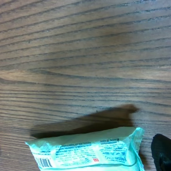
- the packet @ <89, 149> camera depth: 143 millimeters.
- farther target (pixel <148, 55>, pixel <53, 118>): Pixel <53, 118>.
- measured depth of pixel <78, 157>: 148 millimeters.
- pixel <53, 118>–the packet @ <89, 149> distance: 53 millimeters.
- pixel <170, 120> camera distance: 147 millimeters.
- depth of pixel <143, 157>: 166 millimeters.
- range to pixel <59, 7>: 131 millimeters.
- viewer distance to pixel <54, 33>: 139 millimeters.
